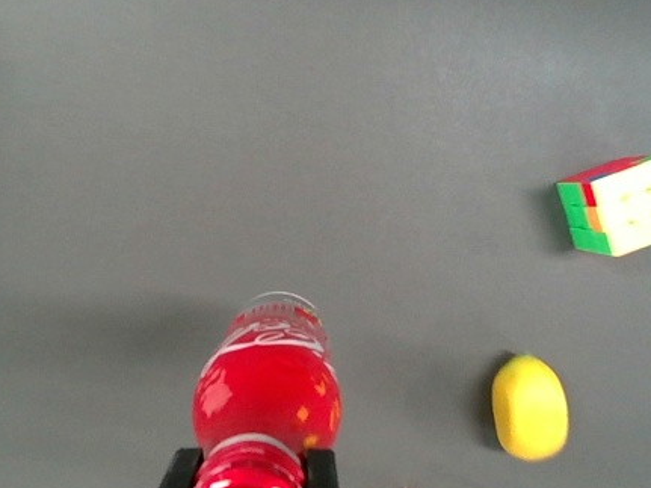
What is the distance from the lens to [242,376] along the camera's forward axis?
0.189 meters

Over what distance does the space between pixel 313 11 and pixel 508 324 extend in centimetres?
29.0

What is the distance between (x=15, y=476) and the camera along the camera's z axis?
462 millimetres

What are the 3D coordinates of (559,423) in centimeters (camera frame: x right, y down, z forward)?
(17.8, 13.8, 44.8)

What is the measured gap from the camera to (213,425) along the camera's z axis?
174 millimetres

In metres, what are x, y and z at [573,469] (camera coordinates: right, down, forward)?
(0.212, 0.194, 0.501)

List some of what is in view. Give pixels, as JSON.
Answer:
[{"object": "bottle", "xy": [263, 431]}]

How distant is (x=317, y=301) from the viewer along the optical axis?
1.538 ft

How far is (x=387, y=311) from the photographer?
1.556 ft

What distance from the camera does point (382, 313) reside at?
47.4 cm

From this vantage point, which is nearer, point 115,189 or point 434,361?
point 115,189

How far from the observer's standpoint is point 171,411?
0.468 metres

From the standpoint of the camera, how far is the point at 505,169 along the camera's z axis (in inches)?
18.53

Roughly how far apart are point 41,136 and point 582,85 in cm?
41.8

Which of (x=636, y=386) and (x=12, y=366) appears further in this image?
(x=636, y=386)

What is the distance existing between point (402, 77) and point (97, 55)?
9.13 inches

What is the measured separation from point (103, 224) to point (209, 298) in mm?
101
